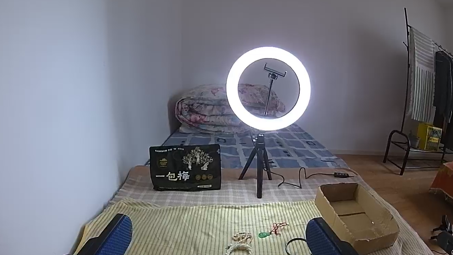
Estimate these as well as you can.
**Question:** How big is the black printed bag seen at 185,172 along its longest side? Tell me briefly.
**Answer:** About 0.234 meters.

**Question:** Any idea how wide the black printed bag seen at 185,172 is? Tell me briefly.
**Answer:** Probably around 0.149 meters.

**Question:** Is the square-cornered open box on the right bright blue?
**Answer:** No, it's brown.

**Question:** Estimate how far the green pendant seen at 264,234 lies from the black printed bag seen at 185,172 in the physical scene. Tell me briefly.
**Answer:** Estimated: 0.324 meters.

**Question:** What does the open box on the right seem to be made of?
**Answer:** It seems to be made of cardboard.

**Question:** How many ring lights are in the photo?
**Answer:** There is one ring light.

